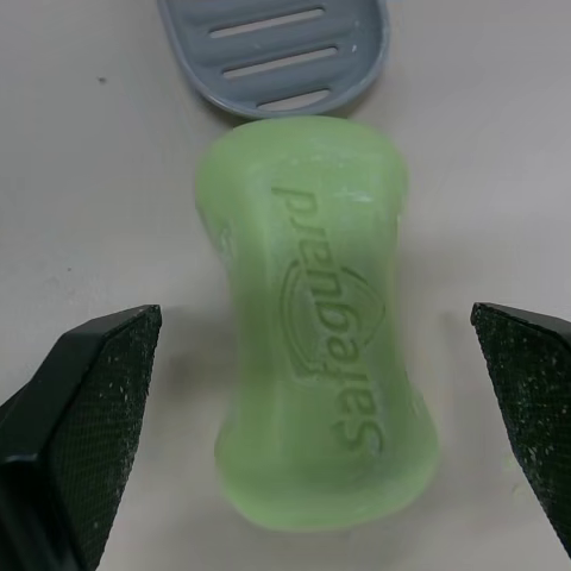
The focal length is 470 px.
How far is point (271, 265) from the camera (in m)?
0.094
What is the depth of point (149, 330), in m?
0.096
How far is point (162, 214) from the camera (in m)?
0.117
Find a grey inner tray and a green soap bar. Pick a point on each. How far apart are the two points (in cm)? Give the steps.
Grey inner tray: at (262, 58), depth: about 12.6 cm
Green soap bar: at (327, 440), depth: about 8.8 cm
Difference in the image plane: about 9.3 cm
Depth difference = 12.6 - 8.8 = 3.8 cm
Distance = sqrt(difference in the image plane^2 + depth difference^2) = sqrt(9.3^2 + 3.8^2) = 10.0 cm
